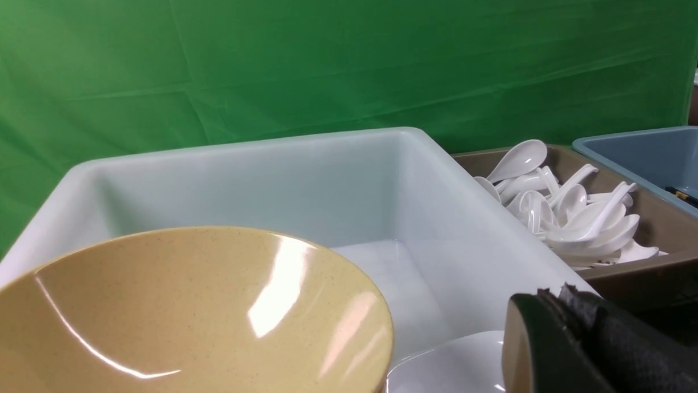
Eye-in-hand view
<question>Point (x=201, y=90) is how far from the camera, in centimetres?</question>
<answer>61.1</answer>
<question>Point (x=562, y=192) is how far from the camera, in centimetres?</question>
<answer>62.0</answer>
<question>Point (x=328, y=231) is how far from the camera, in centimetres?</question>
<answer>66.5</answer>
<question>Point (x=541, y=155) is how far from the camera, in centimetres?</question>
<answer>68.1</answer>
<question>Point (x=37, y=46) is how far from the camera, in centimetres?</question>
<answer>55.6</answer>
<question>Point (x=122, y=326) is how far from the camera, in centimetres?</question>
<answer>34.1</answer>
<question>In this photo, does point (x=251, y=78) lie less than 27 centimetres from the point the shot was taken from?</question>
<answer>Nope.</answer>
